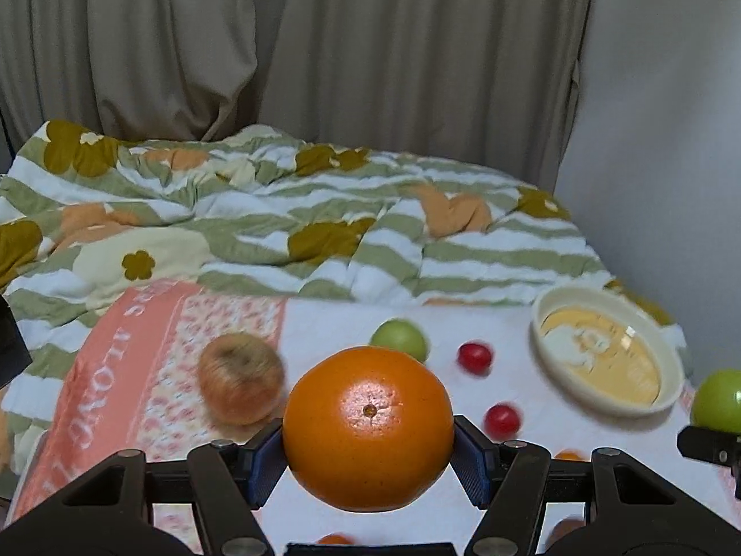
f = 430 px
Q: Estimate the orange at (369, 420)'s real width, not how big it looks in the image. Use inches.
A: about 2 in
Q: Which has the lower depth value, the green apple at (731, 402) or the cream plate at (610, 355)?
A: the green apple
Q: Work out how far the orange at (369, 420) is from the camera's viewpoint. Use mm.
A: about 121 mm
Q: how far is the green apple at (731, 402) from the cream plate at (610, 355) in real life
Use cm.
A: about 29 cm
